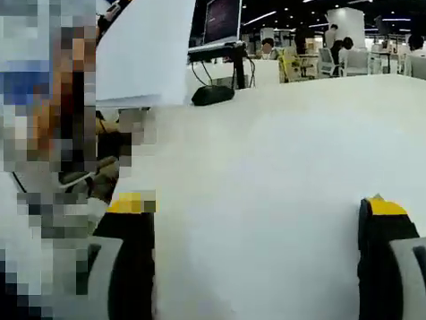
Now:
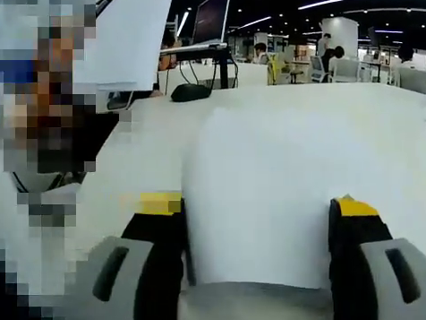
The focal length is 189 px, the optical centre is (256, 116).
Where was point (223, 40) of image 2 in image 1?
[239, 38]
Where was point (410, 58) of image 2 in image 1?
[420, 47]
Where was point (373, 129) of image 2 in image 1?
[407, 127]
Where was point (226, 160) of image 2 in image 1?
[278, 174]
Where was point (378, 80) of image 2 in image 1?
[388, 69]
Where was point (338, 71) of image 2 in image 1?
[349, 62]
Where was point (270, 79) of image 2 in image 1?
[282, 74]
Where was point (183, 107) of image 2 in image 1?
[206, 111]
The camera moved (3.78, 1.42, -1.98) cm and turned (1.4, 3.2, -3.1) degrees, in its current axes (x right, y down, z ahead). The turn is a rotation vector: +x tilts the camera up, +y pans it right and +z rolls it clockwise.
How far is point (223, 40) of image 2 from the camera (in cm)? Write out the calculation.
Same point in image 1: (239, 38)
Lens distortion: too large to triangulate
Depth: about 63.0 cm
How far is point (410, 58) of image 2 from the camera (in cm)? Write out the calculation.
Same point in image 1: (420, 47)
Lens distortion: too large to triangulate
Depth: about 182.9 cm
